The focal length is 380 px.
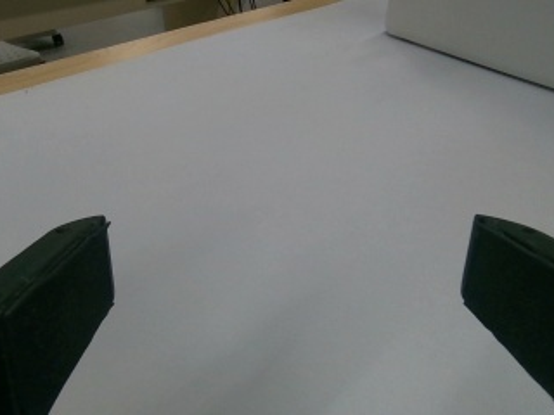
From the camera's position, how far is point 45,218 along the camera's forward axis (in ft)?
0.714

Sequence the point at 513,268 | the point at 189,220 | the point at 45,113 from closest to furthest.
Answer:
the point at 513,268 < the point at 189,220 < the point at 45,113

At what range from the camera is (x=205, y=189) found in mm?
246

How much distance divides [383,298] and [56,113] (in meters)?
0.292

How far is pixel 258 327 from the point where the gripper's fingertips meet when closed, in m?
0.082

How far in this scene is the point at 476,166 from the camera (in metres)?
0.282

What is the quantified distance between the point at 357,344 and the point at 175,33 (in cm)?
46.6

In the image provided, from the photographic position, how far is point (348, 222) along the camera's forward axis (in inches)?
9.19

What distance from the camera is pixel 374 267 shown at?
0.209 metres

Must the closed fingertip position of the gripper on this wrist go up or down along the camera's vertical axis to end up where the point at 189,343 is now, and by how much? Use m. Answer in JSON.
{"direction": "down", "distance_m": 0.055}

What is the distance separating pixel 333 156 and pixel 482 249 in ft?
0.640

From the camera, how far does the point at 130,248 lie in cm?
20.7

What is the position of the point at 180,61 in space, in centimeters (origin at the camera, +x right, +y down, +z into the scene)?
(-10.1, -15.3, 38.6)

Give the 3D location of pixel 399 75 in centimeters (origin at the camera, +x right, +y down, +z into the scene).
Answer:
(12.1, -13.3, 38.6)

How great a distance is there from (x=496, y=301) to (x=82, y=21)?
153.3cm

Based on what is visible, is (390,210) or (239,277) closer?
(239,277)

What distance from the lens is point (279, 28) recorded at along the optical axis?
466mm

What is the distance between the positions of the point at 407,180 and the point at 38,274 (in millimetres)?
243

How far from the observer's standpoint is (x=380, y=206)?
245mm

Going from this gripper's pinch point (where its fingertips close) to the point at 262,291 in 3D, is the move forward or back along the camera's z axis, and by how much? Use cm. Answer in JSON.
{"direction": "forward", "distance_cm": 7.9}

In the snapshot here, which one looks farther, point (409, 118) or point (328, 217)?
point (409, 118)

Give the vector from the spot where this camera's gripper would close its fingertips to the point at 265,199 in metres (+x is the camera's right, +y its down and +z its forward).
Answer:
(-0.008, -0.013, 0.129)

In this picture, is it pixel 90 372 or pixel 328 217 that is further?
pixel 328 217

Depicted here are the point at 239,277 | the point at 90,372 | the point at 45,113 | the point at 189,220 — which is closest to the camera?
the point at 90,372

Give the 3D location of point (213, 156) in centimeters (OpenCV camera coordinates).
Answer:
(-4.7, -3.7, 27.2)

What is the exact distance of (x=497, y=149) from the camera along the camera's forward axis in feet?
0.982

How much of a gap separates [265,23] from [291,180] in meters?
0.309
